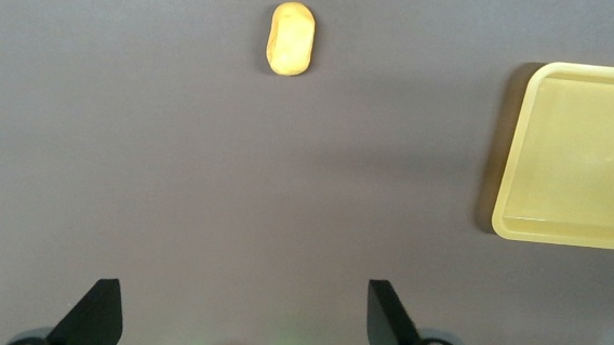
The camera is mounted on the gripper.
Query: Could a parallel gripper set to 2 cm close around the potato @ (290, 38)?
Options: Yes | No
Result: No
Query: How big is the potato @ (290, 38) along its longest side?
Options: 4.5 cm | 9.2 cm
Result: 9.2 cm
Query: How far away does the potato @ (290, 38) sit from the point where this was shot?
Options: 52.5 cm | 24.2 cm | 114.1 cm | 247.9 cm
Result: 52.5 cm
